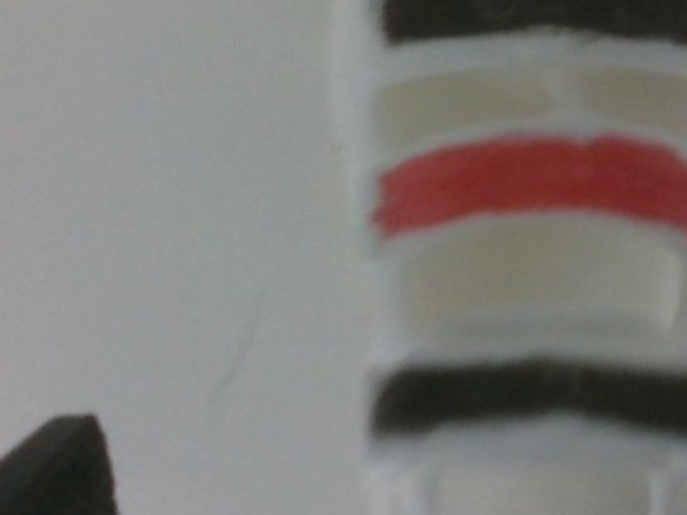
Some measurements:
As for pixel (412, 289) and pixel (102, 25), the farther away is pixel (102, 25).
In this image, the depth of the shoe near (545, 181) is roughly 4.5 inches.
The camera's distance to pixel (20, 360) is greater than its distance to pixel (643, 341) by 2.6 inches.
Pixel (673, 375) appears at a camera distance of 4.4 inches.
